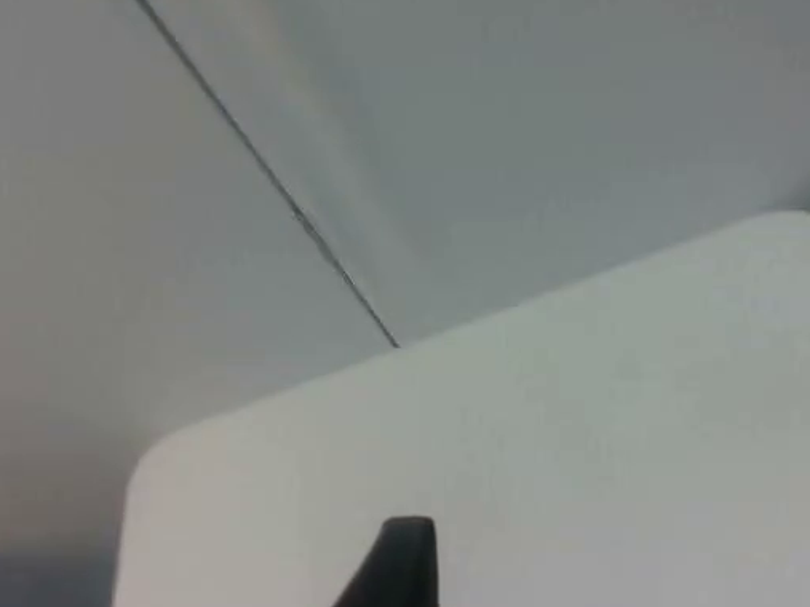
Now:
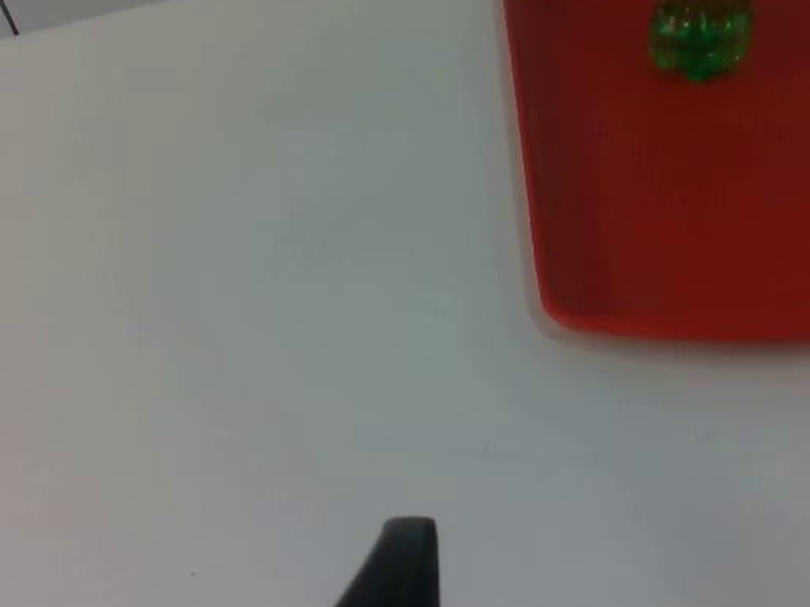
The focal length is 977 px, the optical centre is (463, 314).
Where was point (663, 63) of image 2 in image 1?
out of view
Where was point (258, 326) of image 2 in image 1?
out of view
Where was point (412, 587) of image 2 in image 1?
on the gripper
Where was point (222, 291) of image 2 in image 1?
out of view
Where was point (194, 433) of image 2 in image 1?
out of view
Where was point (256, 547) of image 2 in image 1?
out of view
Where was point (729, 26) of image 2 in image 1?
out of view
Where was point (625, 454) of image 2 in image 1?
out of view
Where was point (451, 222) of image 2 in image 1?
out of view
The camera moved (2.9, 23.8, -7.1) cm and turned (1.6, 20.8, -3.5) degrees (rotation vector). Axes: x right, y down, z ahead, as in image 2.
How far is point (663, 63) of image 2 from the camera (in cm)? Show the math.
In image 1: out of view, so can't triangulate
Depth ≈ 61.6 cm
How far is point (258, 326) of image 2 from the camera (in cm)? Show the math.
In image 1: out of view, so can't triangulate
Depth ≈ 51.1 cm
